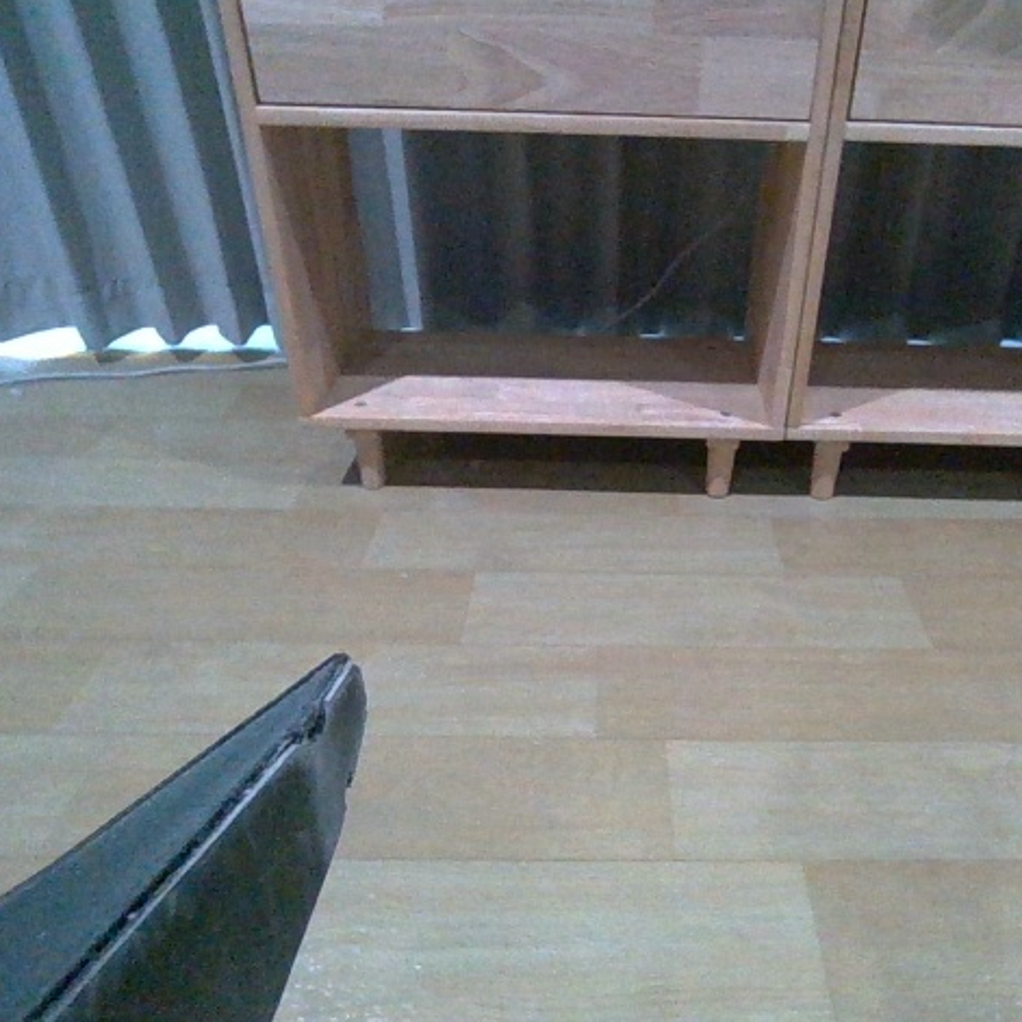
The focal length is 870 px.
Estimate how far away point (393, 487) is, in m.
1.182
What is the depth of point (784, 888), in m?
0.689
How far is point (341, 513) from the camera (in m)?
1.128
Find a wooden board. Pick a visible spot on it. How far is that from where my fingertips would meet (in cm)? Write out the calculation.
Where the fingertips would meet: at (704, 695), depth ≈ 10.2 cm
Wooden board: at (626, 46), depth ≈ 82.3 cm
Forward = object depth - fingertip depth = 82.3 - 10.2 = 72.1 cm
Right of the fingertips ≈ -1.2 cm
Down from the fingertips ≈ -46.8 cm
Straight-line distance = √(forward² + right² + down²) = √(72.1² + (-1.2)² + (-46.8)²) = 86.0 cm
